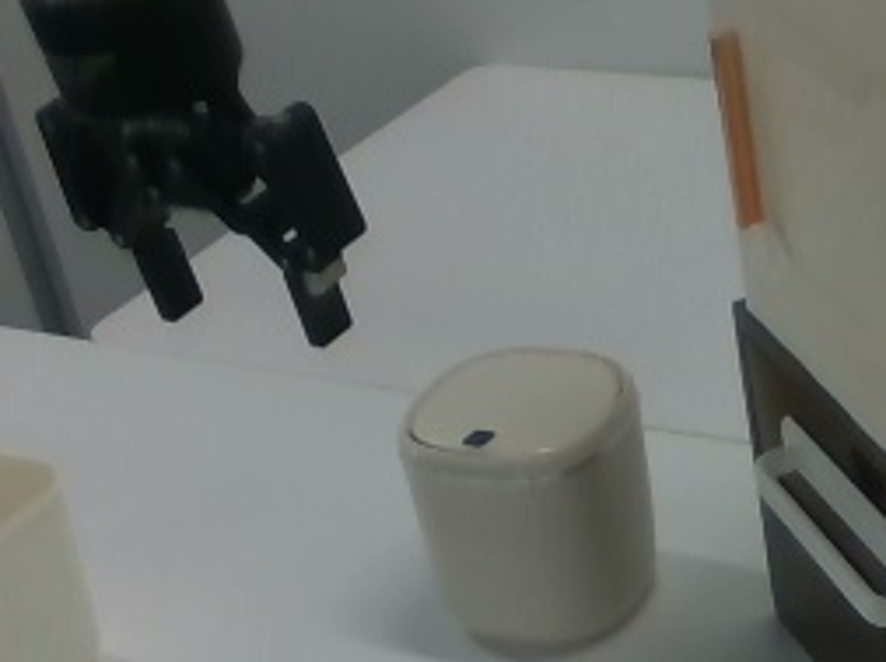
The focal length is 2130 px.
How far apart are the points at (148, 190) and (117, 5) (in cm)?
9.9
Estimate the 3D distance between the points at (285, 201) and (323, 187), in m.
0.017
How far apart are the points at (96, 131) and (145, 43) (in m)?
0.083
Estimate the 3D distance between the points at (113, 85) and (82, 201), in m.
0.109
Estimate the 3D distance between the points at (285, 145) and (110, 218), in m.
0.135
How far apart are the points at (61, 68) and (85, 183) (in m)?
0.092
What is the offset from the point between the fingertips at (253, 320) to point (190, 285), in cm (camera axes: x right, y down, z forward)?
-3.3, -1.8, 2.3
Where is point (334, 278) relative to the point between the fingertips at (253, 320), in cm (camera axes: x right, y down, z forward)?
4.3, -1.3, -4.3
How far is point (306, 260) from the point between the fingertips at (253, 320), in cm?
6.9
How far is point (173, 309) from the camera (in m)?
0.949
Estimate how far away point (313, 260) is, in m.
0.872
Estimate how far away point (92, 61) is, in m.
0.821
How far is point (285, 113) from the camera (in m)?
0.840
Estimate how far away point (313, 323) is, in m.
0.893
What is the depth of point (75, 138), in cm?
90.6
